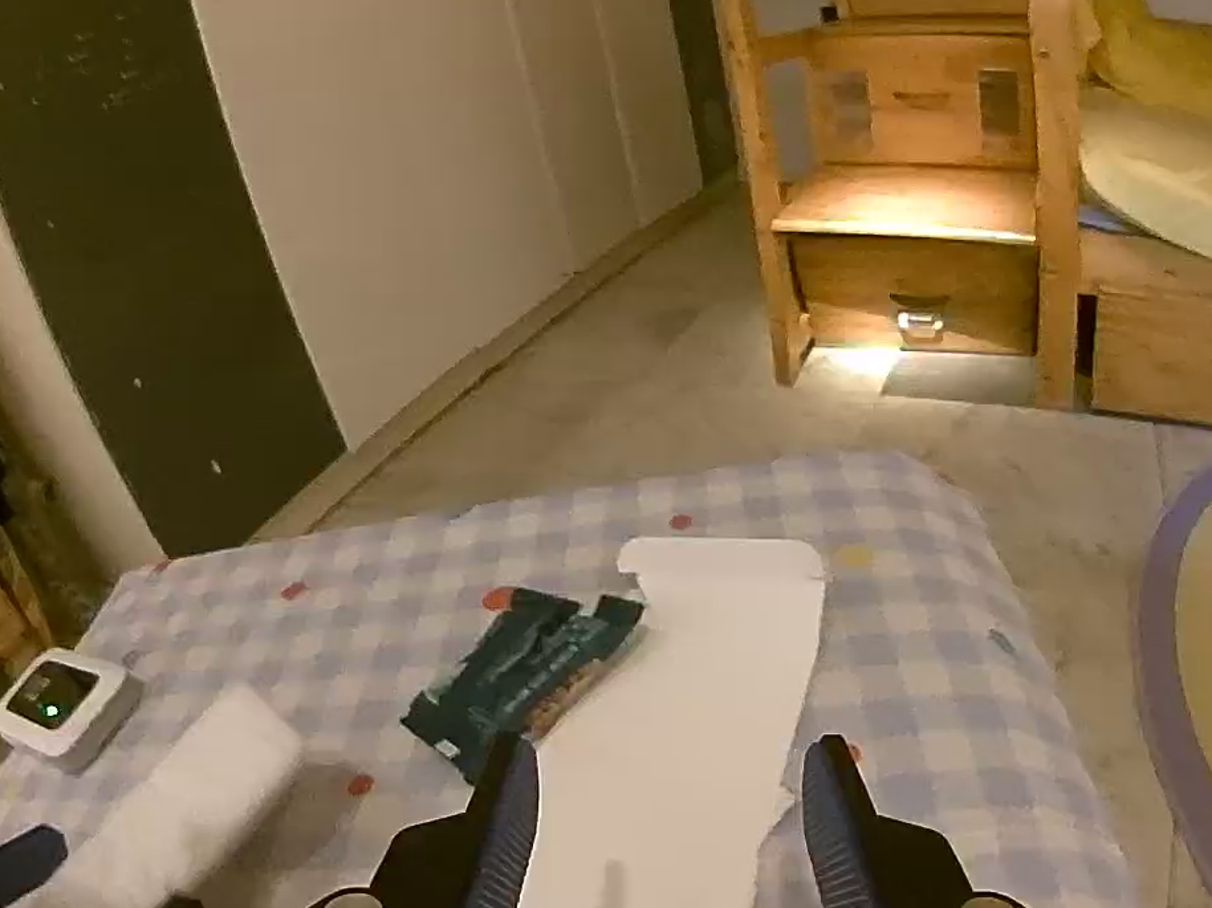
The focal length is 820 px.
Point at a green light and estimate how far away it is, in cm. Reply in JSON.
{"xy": [53, 709], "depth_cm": 29.1}
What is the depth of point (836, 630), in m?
0.28
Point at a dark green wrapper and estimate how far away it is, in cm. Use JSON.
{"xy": [539, 672], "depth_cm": 26.0}
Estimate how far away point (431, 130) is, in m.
1.30
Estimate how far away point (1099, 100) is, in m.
1.20
